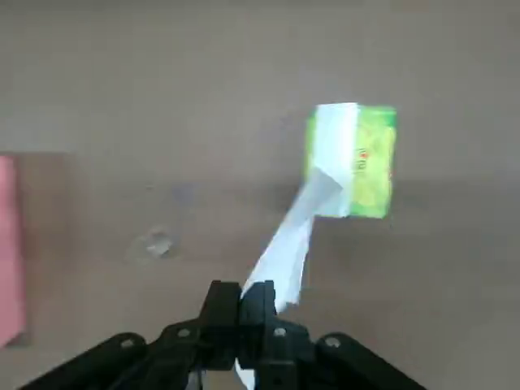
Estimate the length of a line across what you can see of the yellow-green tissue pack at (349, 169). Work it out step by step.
Actual size: about 12.5 cm
Edges: (347, 215), (352, 103)
Size in pixels = sqrt((352 - 347)^2 + (215 - 103)^2) = 112 px
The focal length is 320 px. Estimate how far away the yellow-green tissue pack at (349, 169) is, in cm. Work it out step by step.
Distance = focal length * actual size / size in pixels = 320 * 12.5 / 112 = 35.7 cm
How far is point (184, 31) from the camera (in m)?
0.427
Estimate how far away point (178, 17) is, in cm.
42.5
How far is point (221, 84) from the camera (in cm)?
42.9
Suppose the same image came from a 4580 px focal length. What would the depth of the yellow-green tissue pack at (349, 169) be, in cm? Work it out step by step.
Distance = focal length * actual size / size in pixels = 4580 * 12.5 / 112 = 511.2 cm
